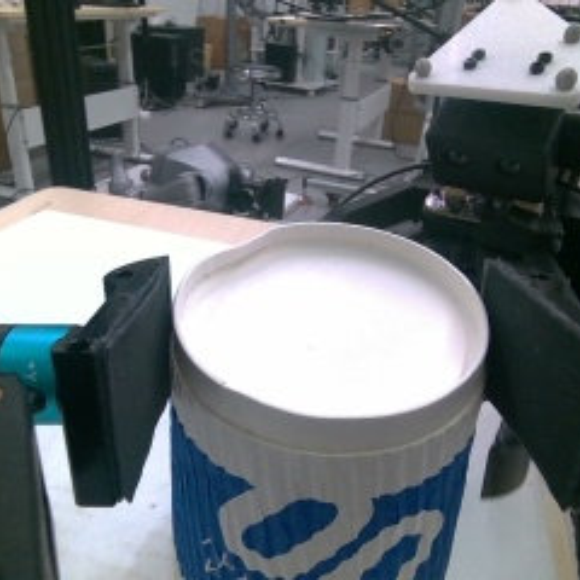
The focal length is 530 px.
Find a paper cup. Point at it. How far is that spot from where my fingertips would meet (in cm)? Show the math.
Where the fingertips would meet: pixel (322, 324), depth ≈ 11.4 cm
Paper cup: pixel (332, 320), depth ≈ 10.0 cm
Ahead = object depth - fingertip depth = 10.0 - 11.4 = -1.4 cm
Right of the fingertips ≈ 0.1 cm
Down from the fingertips ≈ -0.2 cm
Distance = √(ahead² + right² + down²) = √((-1.4)² + 0.1² + (-0.2)²) = 1.4 cm
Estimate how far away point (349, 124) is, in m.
2.607
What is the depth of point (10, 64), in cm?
191.0
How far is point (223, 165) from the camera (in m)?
2.038
